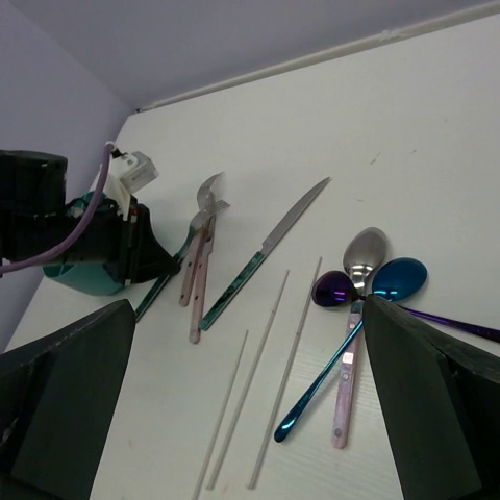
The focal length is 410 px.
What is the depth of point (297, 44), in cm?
66.5
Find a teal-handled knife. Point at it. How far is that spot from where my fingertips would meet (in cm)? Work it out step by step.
Where the fingertips would meet: at (248, 306), depth: about 14.9 cm
Teal-handled knife: at (282, 228), depth: about 48.4 cm
Ahead = object depth - fingertip depth = 48.4 - 14.9 = 33.5 cm
Right of the fingertips: about 2.9 cm
Down from the fingertips: about -4.8 cm
Distance = sqrt(ahead^2 + right^2 + down^2) = sqrt(33.5^2 + 2.9^2 + (-4.8)^2) = 34.0 cm
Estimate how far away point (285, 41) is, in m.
0.665
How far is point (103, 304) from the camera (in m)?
0.636
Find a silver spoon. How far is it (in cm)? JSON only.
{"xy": [366, 252], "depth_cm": 38.7}
